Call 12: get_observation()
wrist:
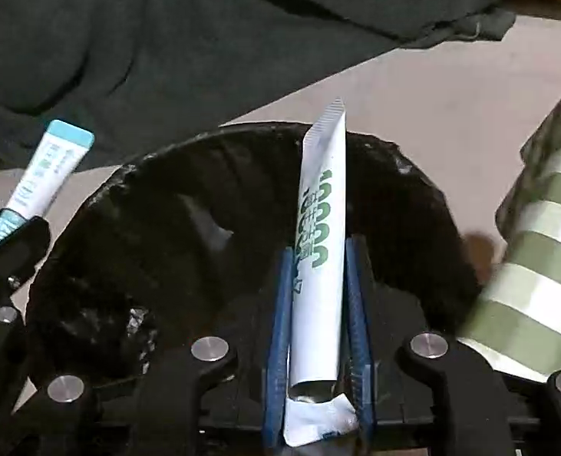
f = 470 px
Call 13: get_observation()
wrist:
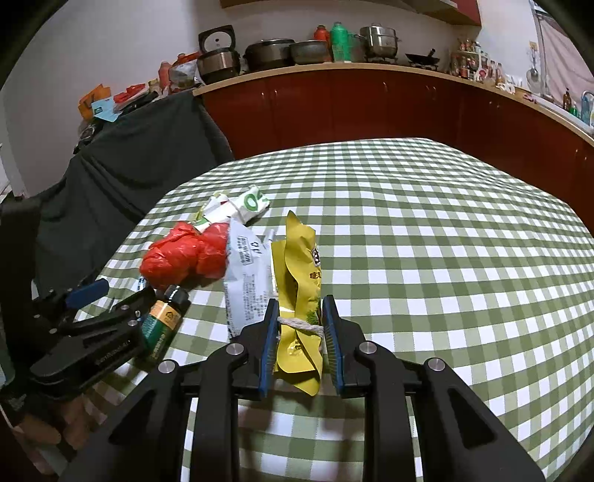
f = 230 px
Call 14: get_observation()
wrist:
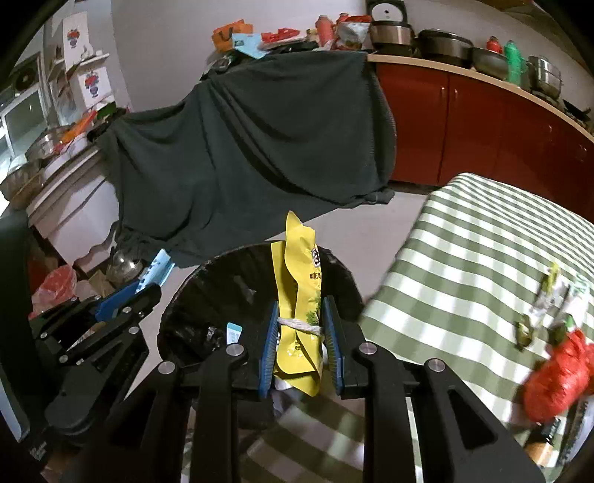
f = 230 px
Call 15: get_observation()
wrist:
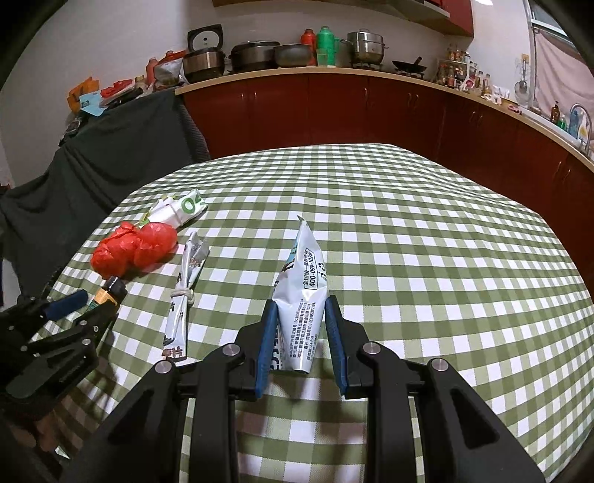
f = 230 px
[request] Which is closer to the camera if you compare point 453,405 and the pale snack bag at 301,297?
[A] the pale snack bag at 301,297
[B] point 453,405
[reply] B
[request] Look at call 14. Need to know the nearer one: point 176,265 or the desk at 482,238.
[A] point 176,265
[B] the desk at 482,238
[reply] B
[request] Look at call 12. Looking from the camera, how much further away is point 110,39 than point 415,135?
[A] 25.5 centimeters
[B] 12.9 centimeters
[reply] A
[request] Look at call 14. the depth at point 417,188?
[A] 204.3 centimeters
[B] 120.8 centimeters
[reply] B
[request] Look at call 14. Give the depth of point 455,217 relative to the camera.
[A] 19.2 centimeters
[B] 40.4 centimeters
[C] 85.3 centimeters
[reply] A
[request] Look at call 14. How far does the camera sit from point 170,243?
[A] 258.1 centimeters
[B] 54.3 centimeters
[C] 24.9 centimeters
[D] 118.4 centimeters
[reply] D
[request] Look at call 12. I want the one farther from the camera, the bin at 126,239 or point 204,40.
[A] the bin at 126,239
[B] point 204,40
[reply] B
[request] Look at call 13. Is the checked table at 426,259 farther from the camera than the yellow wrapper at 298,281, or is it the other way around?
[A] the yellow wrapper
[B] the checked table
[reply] B
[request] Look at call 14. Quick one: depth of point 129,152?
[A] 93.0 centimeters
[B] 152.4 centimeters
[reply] A
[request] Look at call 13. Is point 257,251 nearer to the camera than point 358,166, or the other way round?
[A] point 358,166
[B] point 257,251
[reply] B
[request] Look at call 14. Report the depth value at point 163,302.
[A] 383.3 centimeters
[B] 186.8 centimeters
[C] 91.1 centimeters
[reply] C
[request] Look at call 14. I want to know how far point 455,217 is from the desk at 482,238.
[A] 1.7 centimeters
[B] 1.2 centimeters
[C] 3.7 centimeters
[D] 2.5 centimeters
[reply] C
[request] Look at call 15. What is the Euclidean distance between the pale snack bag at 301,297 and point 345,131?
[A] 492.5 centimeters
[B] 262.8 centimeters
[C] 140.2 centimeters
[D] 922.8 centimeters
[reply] C
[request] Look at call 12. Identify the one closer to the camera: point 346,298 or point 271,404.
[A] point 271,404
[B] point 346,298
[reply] A
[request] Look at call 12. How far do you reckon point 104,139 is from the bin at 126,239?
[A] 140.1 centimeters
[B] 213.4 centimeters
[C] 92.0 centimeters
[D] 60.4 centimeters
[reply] C
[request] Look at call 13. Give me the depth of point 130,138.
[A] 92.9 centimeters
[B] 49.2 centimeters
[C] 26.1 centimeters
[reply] A
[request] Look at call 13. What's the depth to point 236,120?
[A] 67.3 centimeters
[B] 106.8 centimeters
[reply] B
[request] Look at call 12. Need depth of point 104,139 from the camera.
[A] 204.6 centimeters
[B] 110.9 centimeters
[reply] B
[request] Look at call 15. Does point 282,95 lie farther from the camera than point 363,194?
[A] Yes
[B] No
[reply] A
